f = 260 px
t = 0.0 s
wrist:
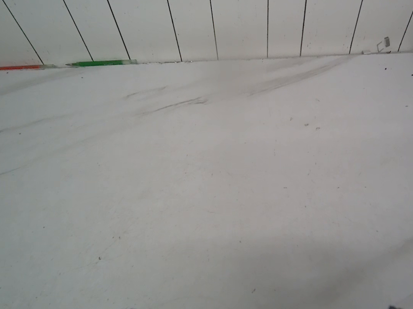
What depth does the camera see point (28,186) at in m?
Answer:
0.274 m
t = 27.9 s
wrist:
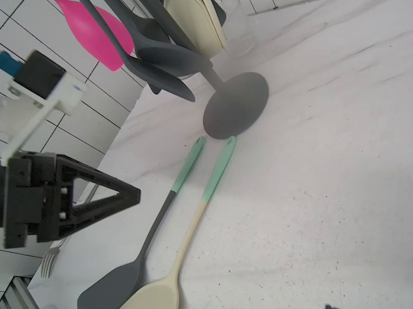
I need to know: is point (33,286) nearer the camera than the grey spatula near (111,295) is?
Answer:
no
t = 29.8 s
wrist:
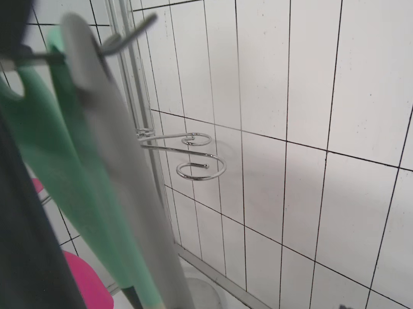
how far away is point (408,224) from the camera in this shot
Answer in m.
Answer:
0.230 m
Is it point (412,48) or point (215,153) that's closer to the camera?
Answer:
point (412,48)
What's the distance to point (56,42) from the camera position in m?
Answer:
0.093 m
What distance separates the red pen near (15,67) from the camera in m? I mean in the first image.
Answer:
0.463 m
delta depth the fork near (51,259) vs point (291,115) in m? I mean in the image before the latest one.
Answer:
0.228 m
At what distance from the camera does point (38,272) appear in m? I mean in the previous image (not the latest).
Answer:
0.639 m
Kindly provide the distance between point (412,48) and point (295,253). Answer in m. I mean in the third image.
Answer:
0.284 m
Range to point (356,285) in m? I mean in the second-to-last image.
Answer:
0.224 m
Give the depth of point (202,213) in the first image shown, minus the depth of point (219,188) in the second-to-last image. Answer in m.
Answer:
-0.191 m
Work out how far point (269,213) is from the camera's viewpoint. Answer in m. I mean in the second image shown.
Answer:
0.328 m
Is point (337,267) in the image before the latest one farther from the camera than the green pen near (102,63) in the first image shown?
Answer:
no
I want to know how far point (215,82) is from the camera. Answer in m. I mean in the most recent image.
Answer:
0.393 m
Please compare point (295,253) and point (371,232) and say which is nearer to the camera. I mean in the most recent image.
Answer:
point (371,232)
